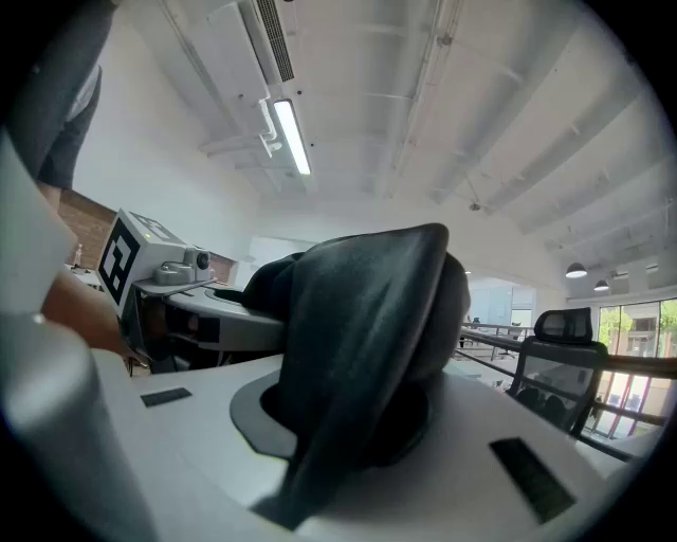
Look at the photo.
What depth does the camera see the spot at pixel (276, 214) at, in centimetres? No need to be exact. 336 cm
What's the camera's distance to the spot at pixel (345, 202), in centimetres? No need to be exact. 331 cm
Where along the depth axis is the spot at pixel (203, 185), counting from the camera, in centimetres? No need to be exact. 190 cm
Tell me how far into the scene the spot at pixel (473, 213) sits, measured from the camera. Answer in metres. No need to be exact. 3.11 m
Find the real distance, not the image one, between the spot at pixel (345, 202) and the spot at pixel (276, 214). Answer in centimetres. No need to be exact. 155 cm
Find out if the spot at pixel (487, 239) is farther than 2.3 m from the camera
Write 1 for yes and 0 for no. 1
